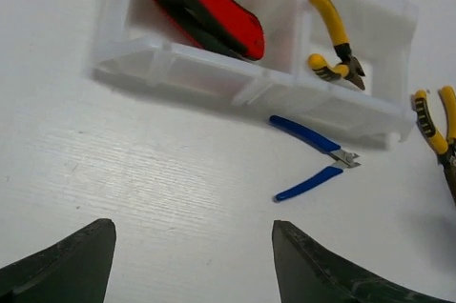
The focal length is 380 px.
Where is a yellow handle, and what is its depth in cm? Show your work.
Position in the image: (432, 134)
Edge pixels: (415, 94), (441, 153)
Apparent span = √((441 - 415)² + (153 - 94)²) = 64 px
True span ≈ 8.1 cm
Depth = focal length · true span / apparent span = 380 · 8.1 / 64 = 48.1 cm
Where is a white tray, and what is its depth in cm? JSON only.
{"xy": [139, 45], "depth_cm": 30.2}
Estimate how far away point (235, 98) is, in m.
0.379
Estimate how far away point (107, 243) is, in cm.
14.3
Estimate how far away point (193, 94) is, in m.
0.385
